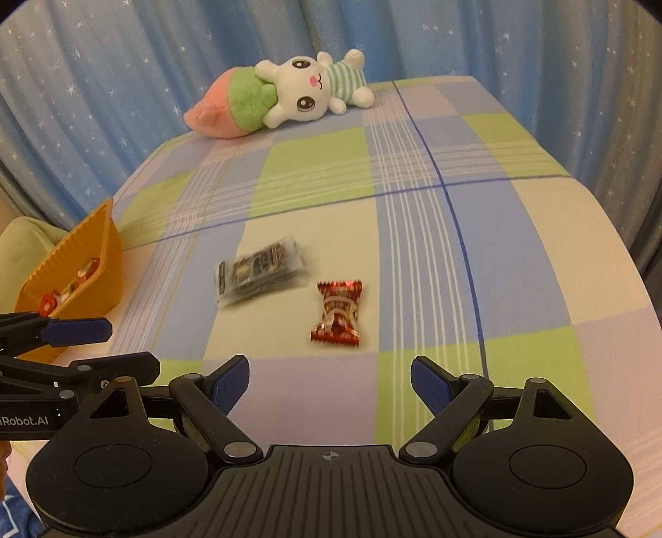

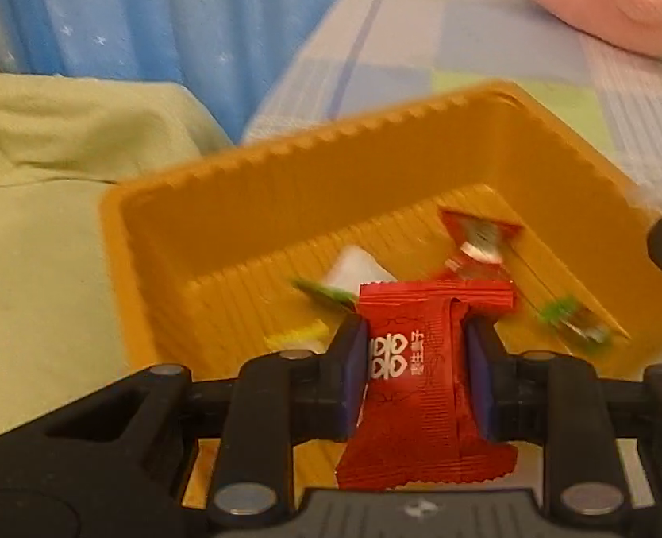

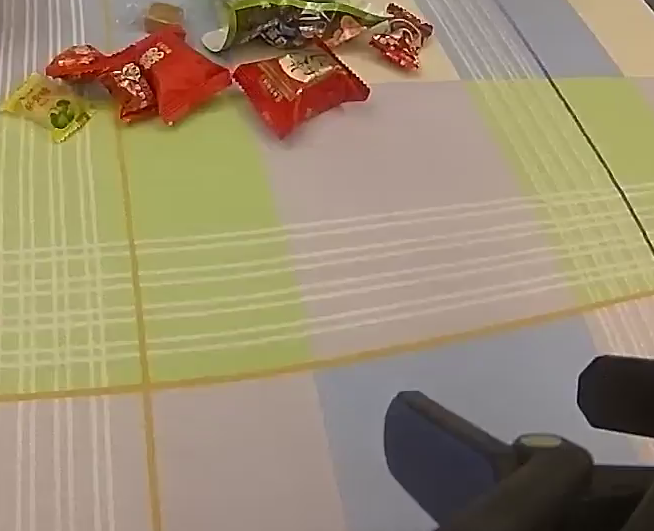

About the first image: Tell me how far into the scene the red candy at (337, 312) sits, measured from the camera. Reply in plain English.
The red candy at (337, 312) lies at roughly 222 millimetres from the camera.
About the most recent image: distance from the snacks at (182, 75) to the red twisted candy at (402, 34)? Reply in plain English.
The snacks at (182, 75) and the red twisted candy at (402, 34) are 150 millimetres apart.
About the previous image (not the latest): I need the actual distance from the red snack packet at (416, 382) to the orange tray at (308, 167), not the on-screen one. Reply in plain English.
The distance of the red snack packet at (416, 382) from the orange tray at (308, 167) is about 219 millimetres.
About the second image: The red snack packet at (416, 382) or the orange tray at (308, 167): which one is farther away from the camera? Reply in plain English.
Of the two, the red snack packet at (416, 382) and the orange tray at (308, 167), the farther is the orange tray.
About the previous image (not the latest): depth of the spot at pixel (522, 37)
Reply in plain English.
The depth of the spot at pixel (522, 37) is 542 millimetres.
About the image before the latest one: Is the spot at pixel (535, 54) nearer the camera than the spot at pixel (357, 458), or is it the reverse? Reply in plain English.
Of the spot at pixel (535, 54) and the spot at pixel (357, 458), the camera is closer to the spot at pixel (357, 458).
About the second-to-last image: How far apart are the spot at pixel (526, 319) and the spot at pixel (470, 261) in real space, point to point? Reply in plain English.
The estimated distance from the spot at pixel (470, 261) to the spot at pixel (526, 319) is 48 millimetres.
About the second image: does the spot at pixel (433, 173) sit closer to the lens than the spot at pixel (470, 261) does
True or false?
False
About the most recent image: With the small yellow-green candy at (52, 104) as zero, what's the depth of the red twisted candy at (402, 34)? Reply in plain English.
How much farther the red twisted candy at (402, 34) is than the small yellow-green candy at (52, 104) from the camera: 91 millimetres.
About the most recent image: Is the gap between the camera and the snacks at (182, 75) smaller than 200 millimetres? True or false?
False
